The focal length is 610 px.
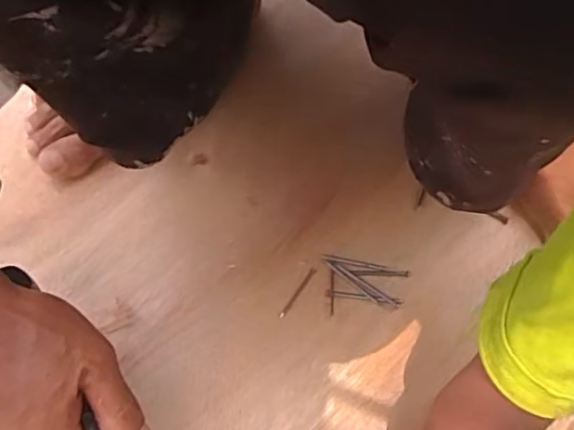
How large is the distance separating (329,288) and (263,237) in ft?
0.206

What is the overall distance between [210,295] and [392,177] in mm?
160

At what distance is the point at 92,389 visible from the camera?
0.307 meters

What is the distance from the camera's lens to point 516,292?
29.1cm

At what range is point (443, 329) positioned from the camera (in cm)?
40.9

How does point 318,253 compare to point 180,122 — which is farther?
point 318,253

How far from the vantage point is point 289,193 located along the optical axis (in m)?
0.461

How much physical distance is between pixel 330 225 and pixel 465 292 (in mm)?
107

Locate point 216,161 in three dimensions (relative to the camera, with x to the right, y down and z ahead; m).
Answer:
(-0.053, -0.039, 0.475)

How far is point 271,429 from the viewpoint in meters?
0.383

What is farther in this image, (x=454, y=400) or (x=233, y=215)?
(x=233, y=215)

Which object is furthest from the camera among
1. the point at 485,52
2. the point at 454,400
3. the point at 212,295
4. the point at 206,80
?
the point at 212,295

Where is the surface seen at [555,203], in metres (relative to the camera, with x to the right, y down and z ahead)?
(0.184, -0.007, 0.417)

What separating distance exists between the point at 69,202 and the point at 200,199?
0.100 m

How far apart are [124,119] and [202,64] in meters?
0.059

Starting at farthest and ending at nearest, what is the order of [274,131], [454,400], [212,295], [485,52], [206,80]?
[274,131] > [212,295] > [206,80] > [454,400] > [485,52]

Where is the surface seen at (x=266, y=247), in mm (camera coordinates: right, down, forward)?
(-14, 25, 442)

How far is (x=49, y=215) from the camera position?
462 millimetres

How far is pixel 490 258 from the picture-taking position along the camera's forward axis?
433 mm

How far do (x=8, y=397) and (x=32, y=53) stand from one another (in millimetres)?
164

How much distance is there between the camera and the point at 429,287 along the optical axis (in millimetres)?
424

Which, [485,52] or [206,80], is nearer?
[485,52]

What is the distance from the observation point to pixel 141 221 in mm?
456
